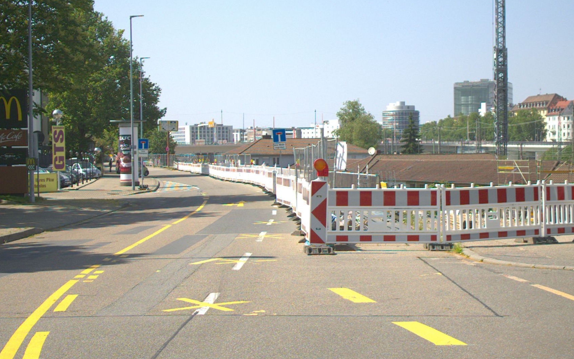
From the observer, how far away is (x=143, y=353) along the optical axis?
904cm

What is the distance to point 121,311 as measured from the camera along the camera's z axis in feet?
38.6

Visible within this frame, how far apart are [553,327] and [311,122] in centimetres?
4356

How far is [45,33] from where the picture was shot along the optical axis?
46.4m

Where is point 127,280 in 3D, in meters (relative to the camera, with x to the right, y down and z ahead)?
(-2.06, 1.29, 14.88)

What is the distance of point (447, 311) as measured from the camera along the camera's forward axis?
11693 mm

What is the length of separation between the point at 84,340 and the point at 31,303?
3.14 meters

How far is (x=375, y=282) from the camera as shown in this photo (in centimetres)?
1454

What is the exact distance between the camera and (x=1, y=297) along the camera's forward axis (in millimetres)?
13447

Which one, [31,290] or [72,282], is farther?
[72,282]

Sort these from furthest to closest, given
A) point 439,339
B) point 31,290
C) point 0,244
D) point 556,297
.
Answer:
point 0,244 > point 31,290 > point 556,297 > point 439,339

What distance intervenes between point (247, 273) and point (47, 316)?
4475mm

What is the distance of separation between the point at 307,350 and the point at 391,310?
279cm

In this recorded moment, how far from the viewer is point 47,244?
76.5 feet

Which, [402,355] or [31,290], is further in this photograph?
[31,290]

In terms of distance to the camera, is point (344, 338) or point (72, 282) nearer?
point (344, 338)

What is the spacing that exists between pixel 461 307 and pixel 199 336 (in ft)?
10.8

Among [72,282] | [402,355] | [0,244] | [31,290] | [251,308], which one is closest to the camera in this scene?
[402,355]

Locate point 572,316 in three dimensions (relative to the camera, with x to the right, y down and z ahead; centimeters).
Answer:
(271, 130, 1100)

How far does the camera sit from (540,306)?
12018mm

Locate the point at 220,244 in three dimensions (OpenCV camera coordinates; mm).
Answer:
(-1243, 1194, 21610)

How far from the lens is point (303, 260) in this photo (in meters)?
17.7

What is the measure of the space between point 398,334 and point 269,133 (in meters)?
43.4
